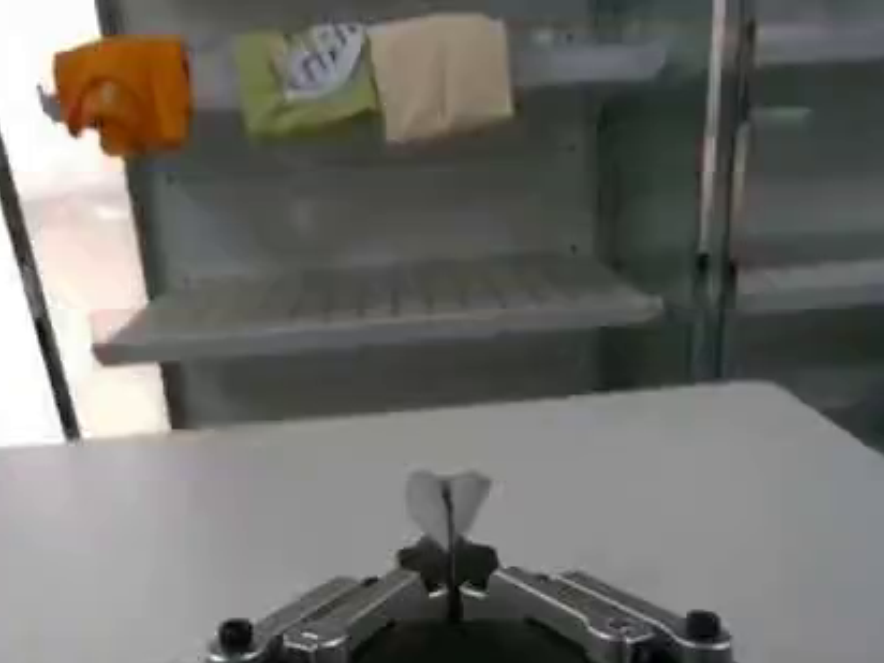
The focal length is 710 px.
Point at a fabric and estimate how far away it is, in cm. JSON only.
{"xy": [443, 56], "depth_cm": 99.2}
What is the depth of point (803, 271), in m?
1.238
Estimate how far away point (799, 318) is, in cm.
151.1
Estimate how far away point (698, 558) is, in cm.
37.9
